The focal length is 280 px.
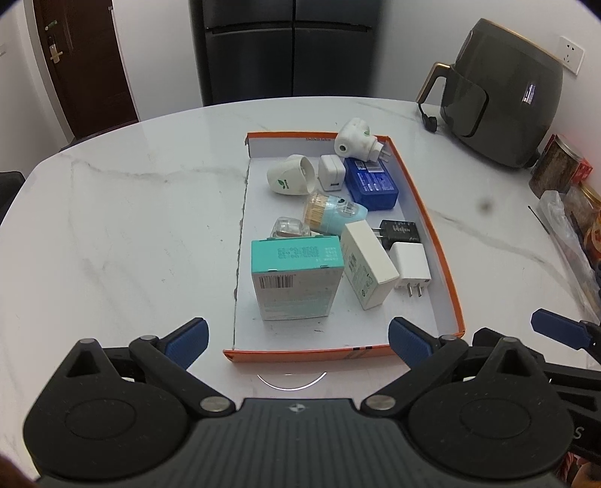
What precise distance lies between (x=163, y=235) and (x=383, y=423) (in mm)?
362

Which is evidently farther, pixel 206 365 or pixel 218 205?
pixel 218 205

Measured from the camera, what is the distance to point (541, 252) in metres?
0.358

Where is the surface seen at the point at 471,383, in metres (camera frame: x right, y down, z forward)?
(0.047, 0.035, 0.061)

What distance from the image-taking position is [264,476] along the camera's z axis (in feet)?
0.126

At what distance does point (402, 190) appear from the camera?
14.90 inches

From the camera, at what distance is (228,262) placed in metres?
0.325

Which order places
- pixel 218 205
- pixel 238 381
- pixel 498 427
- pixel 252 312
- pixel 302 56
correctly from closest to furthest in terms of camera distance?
1. pixel 498 427
2. pixel 238 381
3. pixel 252 312
4. pixel 218 205
5. pixel 302 56

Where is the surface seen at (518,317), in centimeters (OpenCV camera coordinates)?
(29.8, 8.2, 29.2)

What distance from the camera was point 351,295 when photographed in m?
0.303

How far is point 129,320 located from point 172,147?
341 millimetres

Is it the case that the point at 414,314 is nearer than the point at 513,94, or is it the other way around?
the point at 414,314

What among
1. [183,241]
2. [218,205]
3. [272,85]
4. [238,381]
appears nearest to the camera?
[238,381]

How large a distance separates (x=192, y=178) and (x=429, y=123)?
1.640 feet

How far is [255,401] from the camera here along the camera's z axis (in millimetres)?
61

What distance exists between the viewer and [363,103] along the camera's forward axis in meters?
0.588

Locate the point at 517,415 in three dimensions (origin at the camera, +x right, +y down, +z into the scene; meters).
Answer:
(0.052, 0.038, 0.044)

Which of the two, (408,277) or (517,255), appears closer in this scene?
(408,277)

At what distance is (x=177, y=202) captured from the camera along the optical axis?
0.381 metres

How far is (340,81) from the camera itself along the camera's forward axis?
49.21 inches

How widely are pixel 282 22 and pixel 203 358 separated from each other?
136.1cm

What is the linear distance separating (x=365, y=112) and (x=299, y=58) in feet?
2.778

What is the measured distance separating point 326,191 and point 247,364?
0.255m
